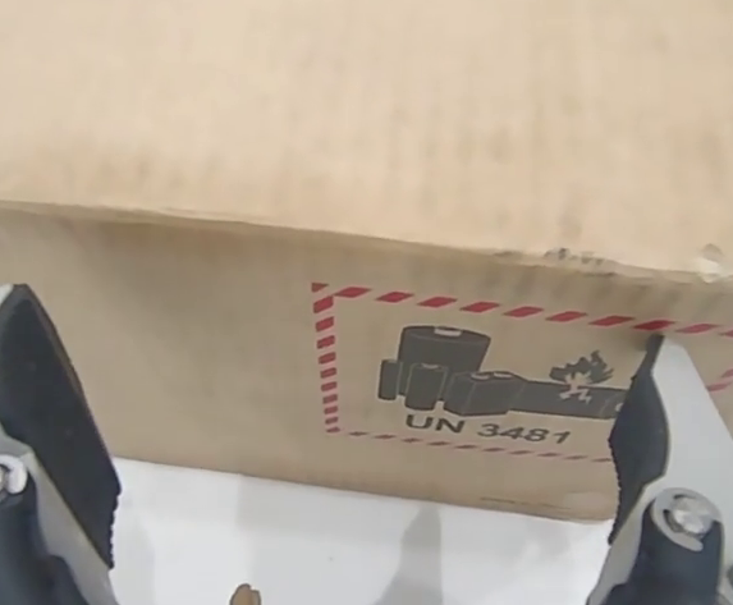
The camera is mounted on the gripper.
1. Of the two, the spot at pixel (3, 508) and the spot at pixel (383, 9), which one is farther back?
the spot at pixel (383, 9)
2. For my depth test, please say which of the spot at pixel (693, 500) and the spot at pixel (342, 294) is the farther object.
the spot at pixel (342, 294)
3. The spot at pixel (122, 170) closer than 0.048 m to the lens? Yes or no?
no
